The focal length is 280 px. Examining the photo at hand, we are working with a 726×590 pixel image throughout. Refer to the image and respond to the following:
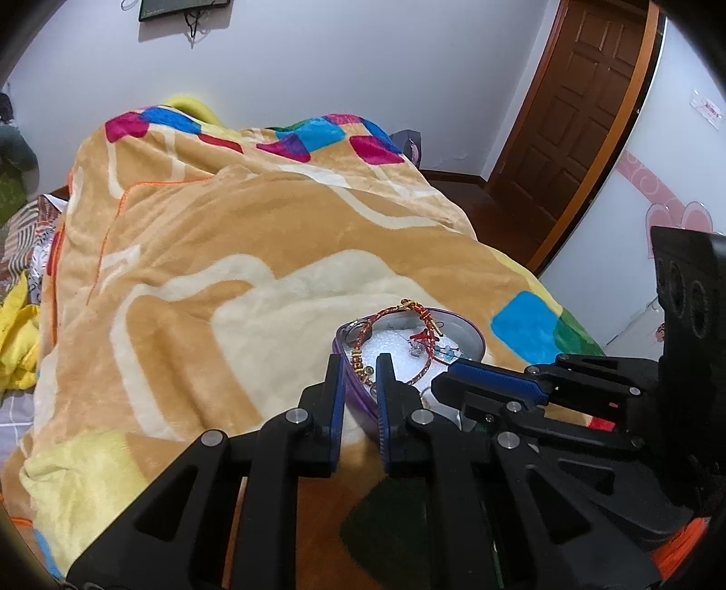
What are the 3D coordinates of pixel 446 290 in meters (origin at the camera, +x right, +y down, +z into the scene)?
(0.075, -0.002, 0.247)

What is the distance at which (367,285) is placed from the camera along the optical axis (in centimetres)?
23.5

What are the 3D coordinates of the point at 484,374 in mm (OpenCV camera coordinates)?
(62, 42, 129)

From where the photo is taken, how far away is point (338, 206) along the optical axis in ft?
0.889

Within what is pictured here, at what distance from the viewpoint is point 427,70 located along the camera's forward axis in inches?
45.48

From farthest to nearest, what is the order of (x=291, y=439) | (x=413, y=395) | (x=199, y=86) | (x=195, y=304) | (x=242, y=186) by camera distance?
(x=199, y=86) → (x=242, y=186) → (x=195, y=304) → (x=413, y=395) → (x=291, y=439)

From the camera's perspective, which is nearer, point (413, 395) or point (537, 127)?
point (413, 395)

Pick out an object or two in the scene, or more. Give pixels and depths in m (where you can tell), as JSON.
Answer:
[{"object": "brown door", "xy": [580, 112]}, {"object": "purple heart-shaped tin", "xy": [476, 336], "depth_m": 0.180}, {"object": "red-and-gold braided bracelet", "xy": [390, 310]}]

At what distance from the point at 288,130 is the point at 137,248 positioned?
1.726 ft

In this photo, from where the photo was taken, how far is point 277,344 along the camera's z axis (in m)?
0.181

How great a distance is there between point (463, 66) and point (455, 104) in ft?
0.904

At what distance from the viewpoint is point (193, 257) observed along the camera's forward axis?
0.199 meters

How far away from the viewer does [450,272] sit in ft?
0.866

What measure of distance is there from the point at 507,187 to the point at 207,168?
79.42 inches

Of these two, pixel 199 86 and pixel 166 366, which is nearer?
pixel 166 366

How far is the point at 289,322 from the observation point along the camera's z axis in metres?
0.195

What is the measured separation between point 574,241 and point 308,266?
1.176 m

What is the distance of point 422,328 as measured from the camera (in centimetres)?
19.0
